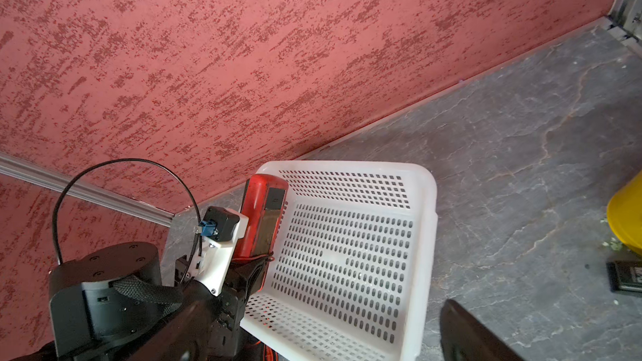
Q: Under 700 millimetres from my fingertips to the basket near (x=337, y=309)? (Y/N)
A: Y
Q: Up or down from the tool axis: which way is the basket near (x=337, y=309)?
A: down
